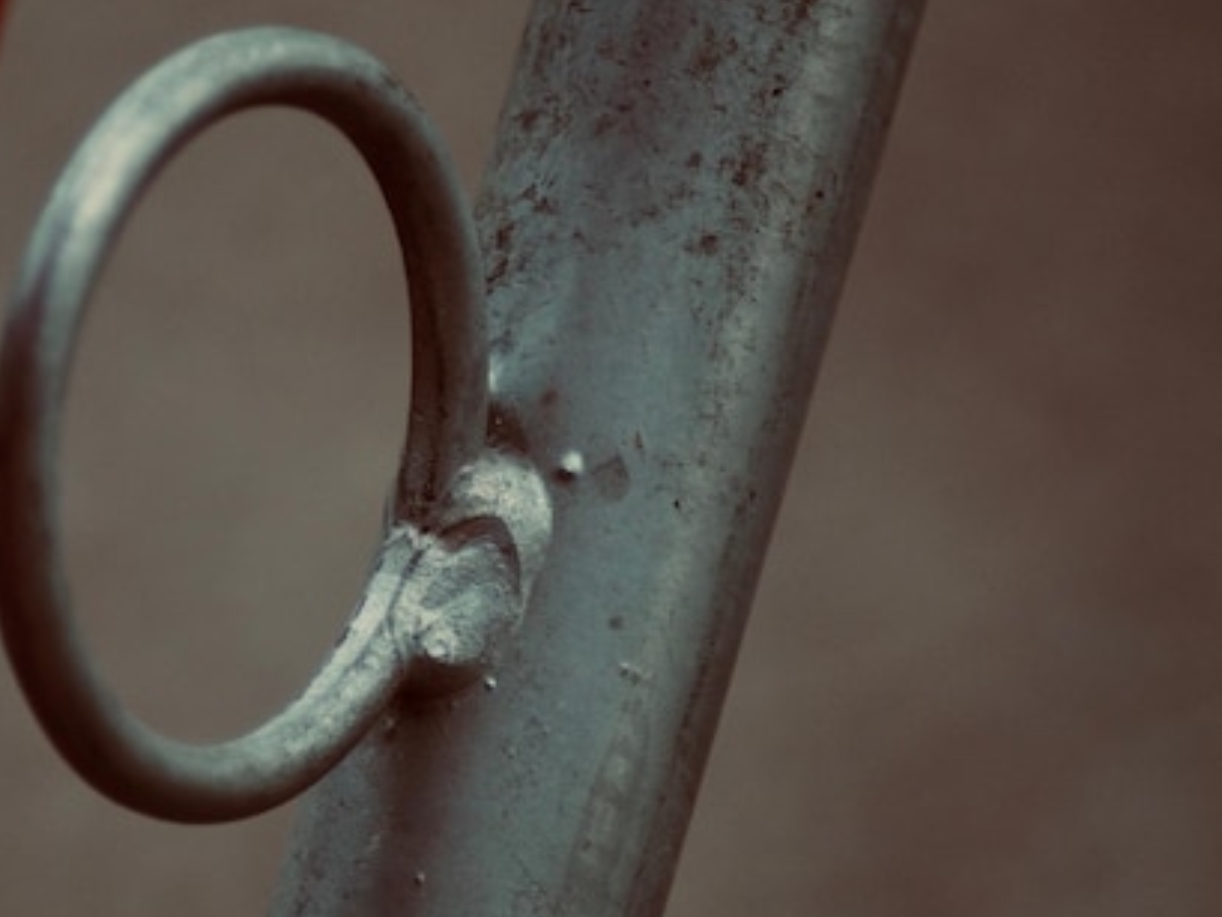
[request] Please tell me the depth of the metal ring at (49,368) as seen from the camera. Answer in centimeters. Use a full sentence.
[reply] Relative to the camera, the metal ring at (49,368) sits at a depth of 29.8 cm.
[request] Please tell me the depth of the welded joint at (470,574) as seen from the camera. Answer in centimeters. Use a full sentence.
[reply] Relative to the camera, the welded joint at (470,574) sits at a depth of 35.3 cm.
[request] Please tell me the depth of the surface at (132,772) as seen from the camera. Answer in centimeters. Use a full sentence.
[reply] Relative to the camera, the surface at (132,772) sits at a depth of 30.8 cm.
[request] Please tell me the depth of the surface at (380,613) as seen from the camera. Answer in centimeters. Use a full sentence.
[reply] Relative to the camera, the surface at (380,613) sits at a depth of 35.2 cm.
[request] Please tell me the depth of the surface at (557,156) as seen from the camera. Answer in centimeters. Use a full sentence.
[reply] Relative to the camera, the surface at (557,156) sits at a depth of 36.7 cm.
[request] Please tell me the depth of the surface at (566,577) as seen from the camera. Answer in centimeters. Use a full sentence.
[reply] Relative to the camera, the surface at (566,577) sits at a depth of 35.7 cm.
